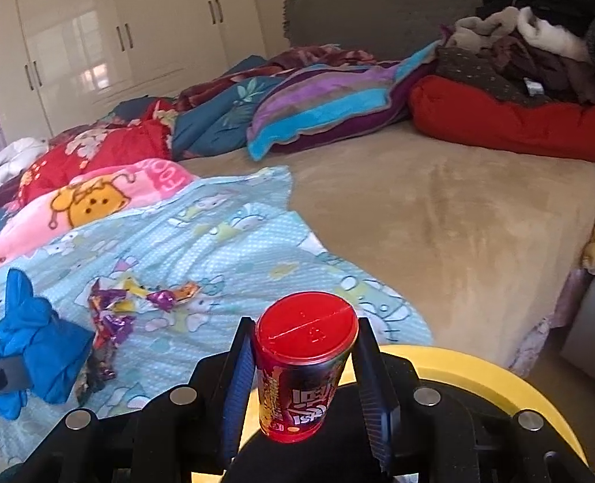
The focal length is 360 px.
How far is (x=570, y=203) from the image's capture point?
0.476 metres

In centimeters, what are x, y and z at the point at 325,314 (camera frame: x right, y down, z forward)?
(0.9, 2.3, 11.2)

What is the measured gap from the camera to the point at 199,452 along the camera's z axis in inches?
2.53

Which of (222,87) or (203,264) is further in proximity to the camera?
(222,87)

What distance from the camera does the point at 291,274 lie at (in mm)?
396

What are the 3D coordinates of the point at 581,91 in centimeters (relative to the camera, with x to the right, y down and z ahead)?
(62.0, -33.0, 53.5)

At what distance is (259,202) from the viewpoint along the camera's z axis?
21.86 inches

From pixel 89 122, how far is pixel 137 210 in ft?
7.609

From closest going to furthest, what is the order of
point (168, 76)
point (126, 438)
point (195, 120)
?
point (126, 438), point (195, 120), point (168, 76)

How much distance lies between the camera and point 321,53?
1.409m

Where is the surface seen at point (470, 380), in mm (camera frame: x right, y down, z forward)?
(127, 103, 225)

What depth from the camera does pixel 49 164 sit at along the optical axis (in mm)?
860

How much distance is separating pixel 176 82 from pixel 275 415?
3.000m

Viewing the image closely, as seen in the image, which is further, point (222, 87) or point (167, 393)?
point (222, 87)

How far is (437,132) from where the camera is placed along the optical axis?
2.353 feet

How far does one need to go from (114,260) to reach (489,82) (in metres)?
0.811

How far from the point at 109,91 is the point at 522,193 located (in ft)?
9.367

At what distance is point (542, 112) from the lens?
0.560 meters

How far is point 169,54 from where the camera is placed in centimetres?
247.0

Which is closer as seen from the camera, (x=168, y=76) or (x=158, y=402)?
(x=158, y=402)

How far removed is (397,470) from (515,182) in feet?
1.898

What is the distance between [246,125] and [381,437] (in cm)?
101.4

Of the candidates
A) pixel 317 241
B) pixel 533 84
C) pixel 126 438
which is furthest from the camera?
pixel 533 84
